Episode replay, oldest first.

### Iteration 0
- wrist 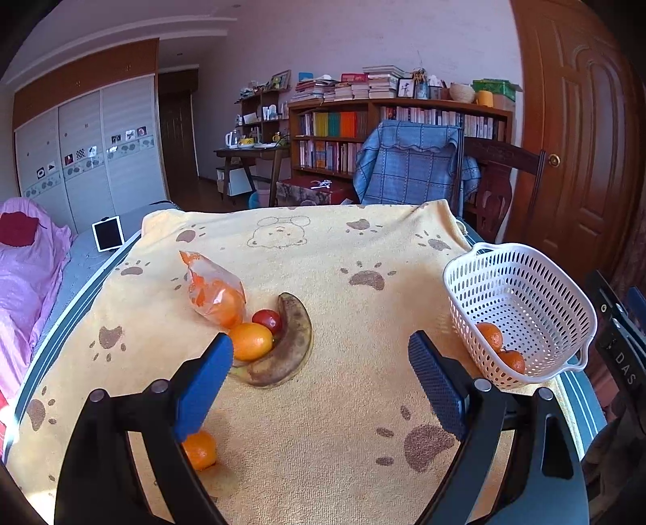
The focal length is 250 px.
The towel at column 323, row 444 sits 158mm from the camera.
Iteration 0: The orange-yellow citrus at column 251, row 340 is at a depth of 212mm.

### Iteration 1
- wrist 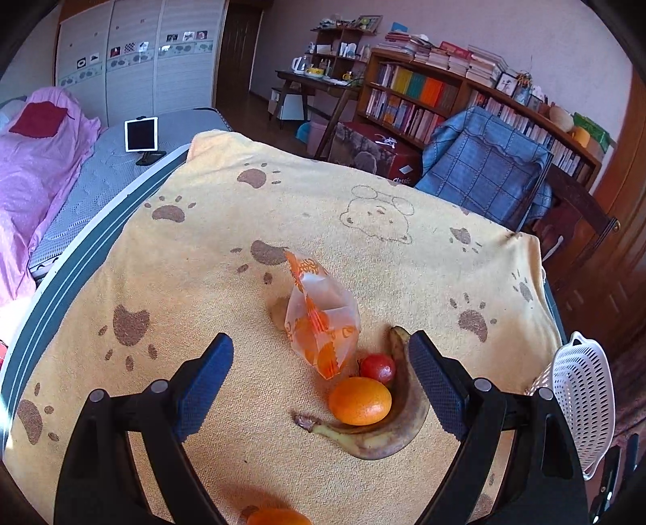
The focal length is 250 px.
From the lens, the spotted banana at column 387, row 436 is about 142mm away.
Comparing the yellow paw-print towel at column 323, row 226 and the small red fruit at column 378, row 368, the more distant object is the yellow paw-print towel.
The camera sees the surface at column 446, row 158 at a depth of 1018mm.

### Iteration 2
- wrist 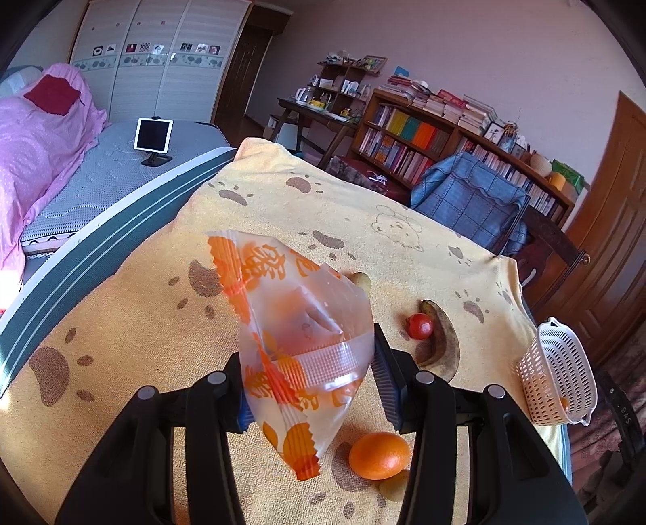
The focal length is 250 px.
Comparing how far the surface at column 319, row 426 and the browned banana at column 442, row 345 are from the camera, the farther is the browned banana at column 442, row 345.

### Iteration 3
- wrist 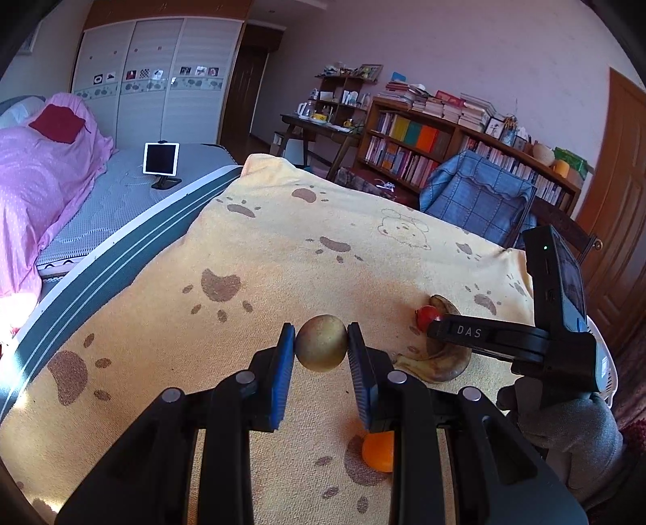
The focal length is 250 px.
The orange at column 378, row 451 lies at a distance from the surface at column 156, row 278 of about 231mm.
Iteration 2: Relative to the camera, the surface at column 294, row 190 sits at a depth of 388mm.
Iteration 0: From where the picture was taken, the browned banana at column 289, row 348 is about 211mm away.

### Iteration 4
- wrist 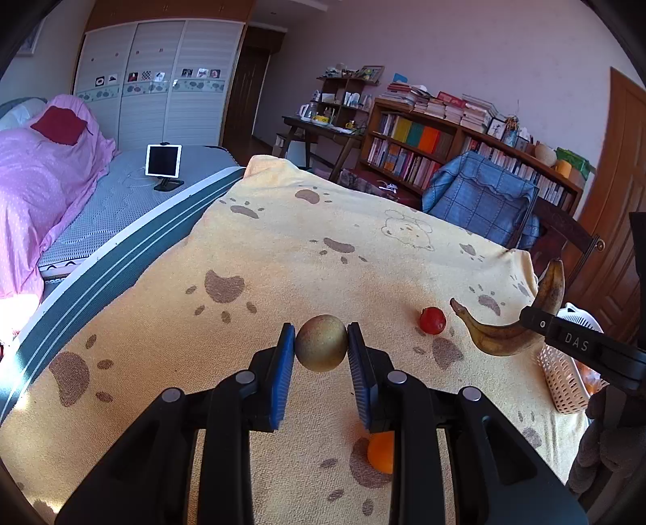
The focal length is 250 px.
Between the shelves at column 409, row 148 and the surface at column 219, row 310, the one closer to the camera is the surface at column 219, row 310.
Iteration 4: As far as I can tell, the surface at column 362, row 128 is 1922mm from the camera.
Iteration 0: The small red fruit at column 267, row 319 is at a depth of 246mm.
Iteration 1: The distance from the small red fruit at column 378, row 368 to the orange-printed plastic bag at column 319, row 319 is 76mm.
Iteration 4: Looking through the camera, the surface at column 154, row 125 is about 2383mm away.
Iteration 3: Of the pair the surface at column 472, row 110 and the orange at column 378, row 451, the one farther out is the surface at column 472, row 110.
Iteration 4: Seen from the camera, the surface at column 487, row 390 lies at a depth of 195mm.
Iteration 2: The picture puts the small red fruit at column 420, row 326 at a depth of 240mm.
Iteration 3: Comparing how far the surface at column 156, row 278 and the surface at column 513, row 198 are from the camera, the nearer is the surface at column 156, row 278.
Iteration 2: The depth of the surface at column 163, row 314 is 168mm.
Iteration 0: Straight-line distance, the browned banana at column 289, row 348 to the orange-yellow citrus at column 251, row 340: 35mm.
